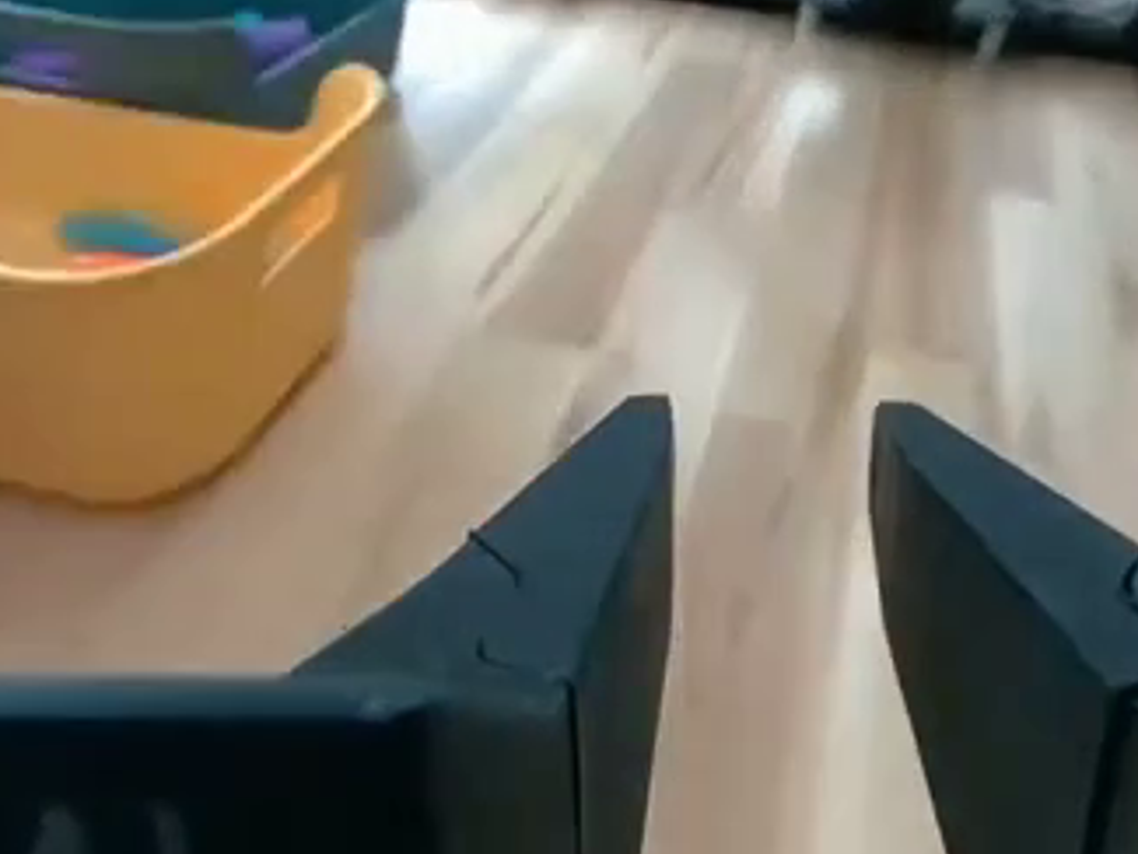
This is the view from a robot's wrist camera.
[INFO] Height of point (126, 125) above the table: 4.8 centimetres
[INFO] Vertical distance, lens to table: 21.3 centimetres
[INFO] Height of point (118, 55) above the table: 7.0 centimetres
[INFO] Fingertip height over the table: 14.3 centimetres
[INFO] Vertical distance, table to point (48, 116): 4.7 centimetres
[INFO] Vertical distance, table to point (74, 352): 5.8 centimetres
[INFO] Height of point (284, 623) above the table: 0.0 centimetres
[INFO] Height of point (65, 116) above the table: 4.8 centimetres
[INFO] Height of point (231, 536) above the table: 0.0 centimetres
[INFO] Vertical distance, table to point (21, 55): 6.5 centimetres
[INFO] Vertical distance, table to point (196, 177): 3.4 centimetres
